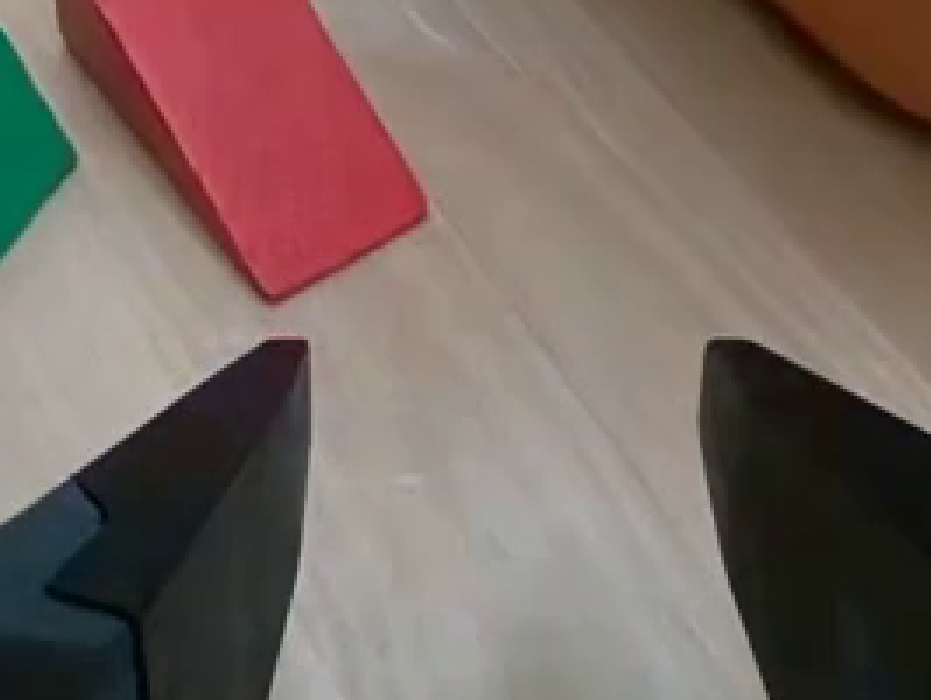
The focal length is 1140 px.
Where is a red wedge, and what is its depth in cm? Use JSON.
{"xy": [225, 71], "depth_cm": 16.2}
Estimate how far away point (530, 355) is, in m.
0.15
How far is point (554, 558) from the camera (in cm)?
13.7
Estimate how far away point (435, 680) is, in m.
0.13
